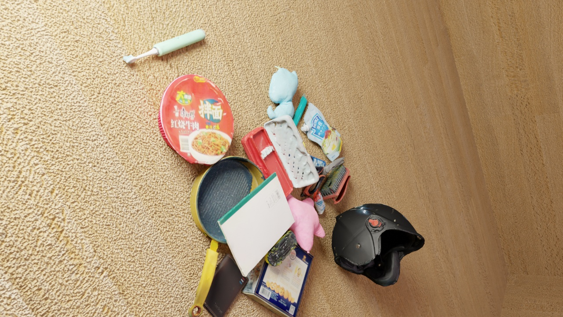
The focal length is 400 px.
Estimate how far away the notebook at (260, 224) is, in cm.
93.4
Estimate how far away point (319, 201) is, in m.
1.208
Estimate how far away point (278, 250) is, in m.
0.984
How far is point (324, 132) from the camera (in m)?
1.263
